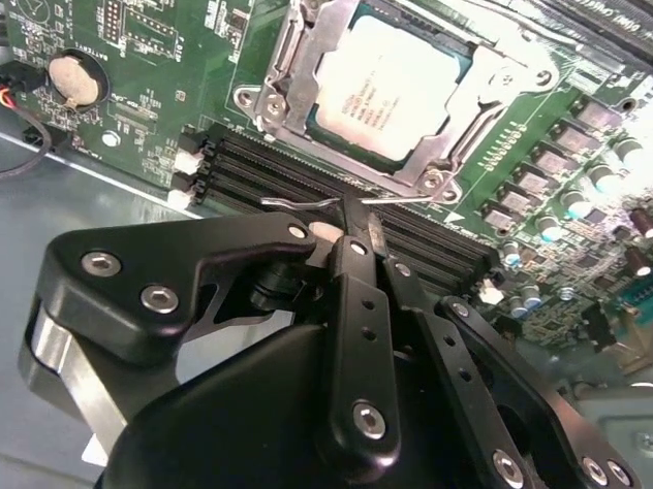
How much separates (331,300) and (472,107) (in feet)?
0.311

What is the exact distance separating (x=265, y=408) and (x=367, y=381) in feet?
0.060

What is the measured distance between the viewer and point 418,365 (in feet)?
0.311

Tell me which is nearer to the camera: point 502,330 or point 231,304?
point 231,304

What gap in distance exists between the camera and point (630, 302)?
0.198 metres

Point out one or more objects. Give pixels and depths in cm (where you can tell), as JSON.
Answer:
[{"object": "thin wire lever", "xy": [304, 205]}, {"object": "cpu", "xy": [396, 83], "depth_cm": 14.3}]

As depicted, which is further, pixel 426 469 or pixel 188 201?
pixel 188 201

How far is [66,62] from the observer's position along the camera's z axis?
159mm

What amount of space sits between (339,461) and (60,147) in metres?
0.195

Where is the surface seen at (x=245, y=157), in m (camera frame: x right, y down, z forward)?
(-0.036, -0.038, 0.180)

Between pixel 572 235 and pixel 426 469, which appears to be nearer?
pixel 426 469

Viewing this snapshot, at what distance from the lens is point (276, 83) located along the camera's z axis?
15.3 cm

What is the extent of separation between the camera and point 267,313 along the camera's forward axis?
0.113m

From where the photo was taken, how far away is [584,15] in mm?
127

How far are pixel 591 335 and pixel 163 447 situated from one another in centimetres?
21.6

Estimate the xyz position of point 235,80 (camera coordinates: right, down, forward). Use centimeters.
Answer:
(-3.6, -6.5, 16.0)

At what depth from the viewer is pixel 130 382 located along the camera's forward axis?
6.8cm

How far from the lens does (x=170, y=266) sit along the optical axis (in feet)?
0.261
